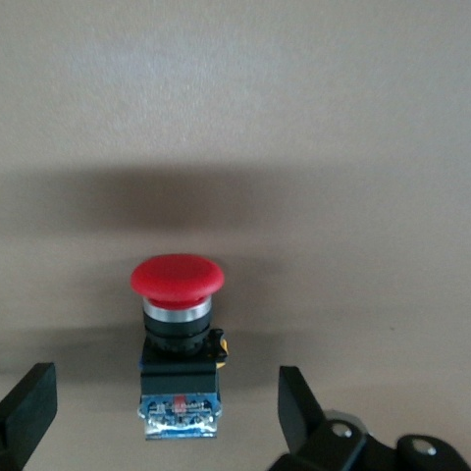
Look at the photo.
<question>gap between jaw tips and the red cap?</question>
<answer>Measured from the fingertips, the red cap is 0.043 m away.</answer>
